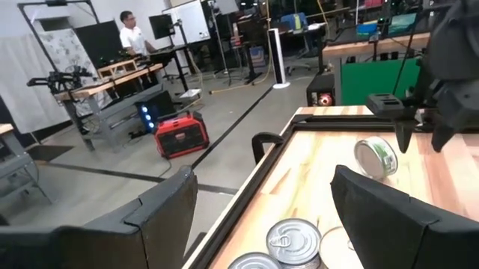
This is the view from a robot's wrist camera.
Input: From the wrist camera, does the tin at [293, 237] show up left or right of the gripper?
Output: right
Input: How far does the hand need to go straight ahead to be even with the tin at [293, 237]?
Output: 21.2 cm
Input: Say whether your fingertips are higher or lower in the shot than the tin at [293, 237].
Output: higher
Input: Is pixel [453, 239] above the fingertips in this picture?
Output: no
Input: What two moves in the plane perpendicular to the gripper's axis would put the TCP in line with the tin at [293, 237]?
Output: right 7.2 cm, then down 22.9 cm
